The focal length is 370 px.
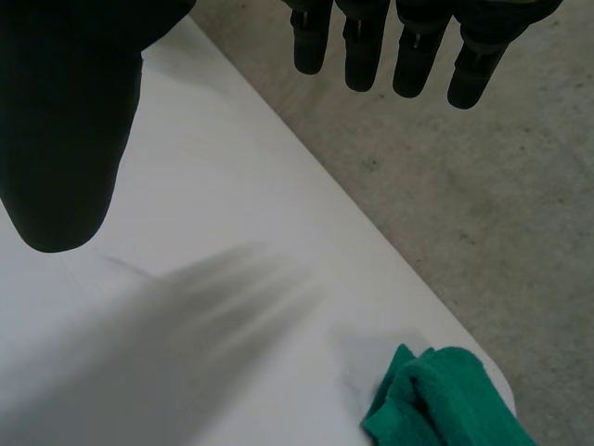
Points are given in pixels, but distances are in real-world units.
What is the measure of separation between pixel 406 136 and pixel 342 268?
0.996 ft

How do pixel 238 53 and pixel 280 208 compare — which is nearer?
pixel 280 208

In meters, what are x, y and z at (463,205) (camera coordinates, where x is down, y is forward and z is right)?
(-0.024, 0.617, 0.288)

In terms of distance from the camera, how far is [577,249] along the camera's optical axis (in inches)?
21.81

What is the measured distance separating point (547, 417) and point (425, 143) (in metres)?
0.505

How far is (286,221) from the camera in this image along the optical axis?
17.74 inches

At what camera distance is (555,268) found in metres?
0.571

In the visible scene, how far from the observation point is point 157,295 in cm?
25.1

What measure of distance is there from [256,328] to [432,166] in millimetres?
467

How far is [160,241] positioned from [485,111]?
54.2cm

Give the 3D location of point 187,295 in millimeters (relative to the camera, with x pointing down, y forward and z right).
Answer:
(55, 269, -78)

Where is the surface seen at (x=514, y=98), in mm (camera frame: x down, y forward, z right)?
(-187, 561, 342)

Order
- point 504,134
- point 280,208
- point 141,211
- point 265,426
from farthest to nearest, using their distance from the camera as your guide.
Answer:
point 504,134, point 280,208, point 141,211, point 265,426

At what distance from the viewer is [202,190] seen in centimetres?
37.1

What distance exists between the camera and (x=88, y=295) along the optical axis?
218 millimetres

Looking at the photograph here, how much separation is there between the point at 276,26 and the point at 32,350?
70.6 cm

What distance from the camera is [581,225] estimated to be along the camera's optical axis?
1.797 feet

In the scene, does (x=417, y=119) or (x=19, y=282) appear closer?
(x=19, y=282)

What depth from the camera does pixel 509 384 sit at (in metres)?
0.627

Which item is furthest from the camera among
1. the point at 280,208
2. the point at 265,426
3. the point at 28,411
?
the point at 280,208

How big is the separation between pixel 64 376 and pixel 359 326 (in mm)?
290

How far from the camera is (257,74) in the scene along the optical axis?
0.753 metres

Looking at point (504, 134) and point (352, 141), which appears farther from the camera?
point (352, 141)
